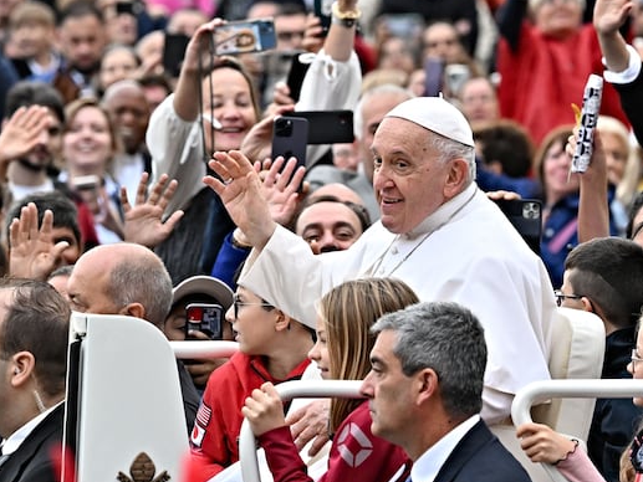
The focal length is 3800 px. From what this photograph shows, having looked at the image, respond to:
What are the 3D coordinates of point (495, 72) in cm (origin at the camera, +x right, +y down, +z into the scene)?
(129, -125, 2808)

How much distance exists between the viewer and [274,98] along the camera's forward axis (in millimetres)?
18269

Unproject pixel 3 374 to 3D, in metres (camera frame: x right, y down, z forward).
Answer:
(-0.98, 0.41, 11.74)

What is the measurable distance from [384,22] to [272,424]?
17206 mm

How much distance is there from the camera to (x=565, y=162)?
62.2 feet

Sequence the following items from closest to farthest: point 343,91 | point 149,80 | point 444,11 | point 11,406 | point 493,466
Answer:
1. point 493,466
2. point 11,406
3. point 343,91
4. point 149,80
5. point 444,11

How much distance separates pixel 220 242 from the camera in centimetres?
1627

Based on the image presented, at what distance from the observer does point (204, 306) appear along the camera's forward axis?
13.7 m

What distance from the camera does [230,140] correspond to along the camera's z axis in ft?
57.1

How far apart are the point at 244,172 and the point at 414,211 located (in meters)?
0.57

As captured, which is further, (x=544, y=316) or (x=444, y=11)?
(x=444, y=11)

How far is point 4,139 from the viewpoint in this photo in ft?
65.0

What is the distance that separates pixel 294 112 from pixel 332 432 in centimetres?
509

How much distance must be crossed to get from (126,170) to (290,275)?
955 centimetres

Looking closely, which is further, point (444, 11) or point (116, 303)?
point (444, 11)

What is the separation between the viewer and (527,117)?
24483 mm

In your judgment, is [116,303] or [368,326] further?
[116,303]

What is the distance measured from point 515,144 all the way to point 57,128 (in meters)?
2.67

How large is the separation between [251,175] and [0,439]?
48.8 inches

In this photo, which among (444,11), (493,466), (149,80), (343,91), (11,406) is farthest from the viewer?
(444,11)

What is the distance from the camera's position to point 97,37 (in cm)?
2672

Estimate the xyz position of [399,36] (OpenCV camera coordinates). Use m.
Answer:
(0.56, -1.46, 27.04)

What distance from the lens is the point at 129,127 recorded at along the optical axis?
72.6 feet
